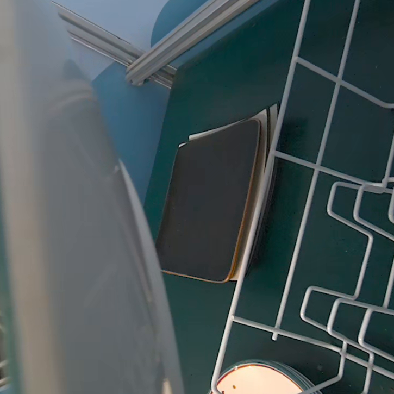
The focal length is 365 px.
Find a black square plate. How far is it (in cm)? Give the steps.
Pixel: (214, 209)
Opposite edges: (191, 277), (226, 126)
Apparent size = sqrt((226 - 191)^2 + (277 - 126)^2) = 155 px
True size ≈ 20.9 cm
Depth = focal length * true size / apparent size = 365 * 20.9 / 155 = 49.2 cm
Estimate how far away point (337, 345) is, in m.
0.345
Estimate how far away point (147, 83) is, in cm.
86.6
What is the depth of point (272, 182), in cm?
46.7
